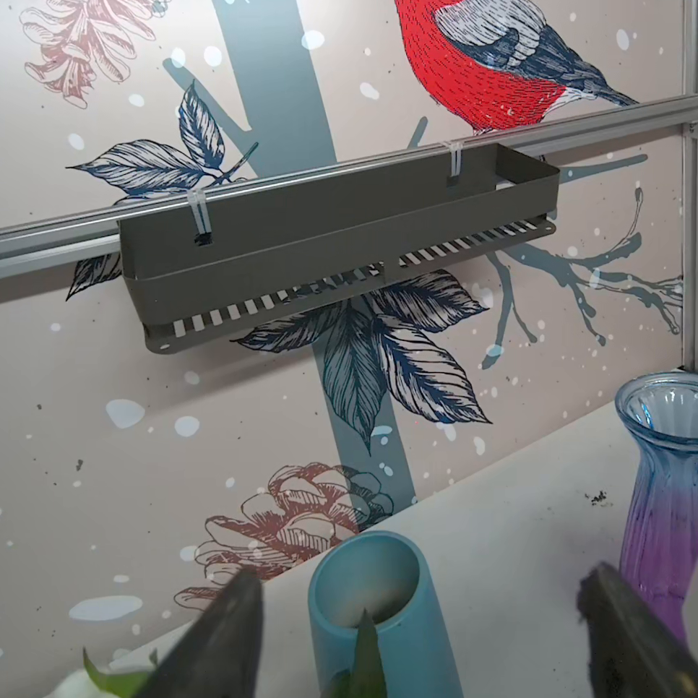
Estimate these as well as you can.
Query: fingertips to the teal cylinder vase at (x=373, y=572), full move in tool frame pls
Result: 28 mm left, 201 mm down, 152 mm forward
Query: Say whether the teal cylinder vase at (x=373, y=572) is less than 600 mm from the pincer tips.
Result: Yes
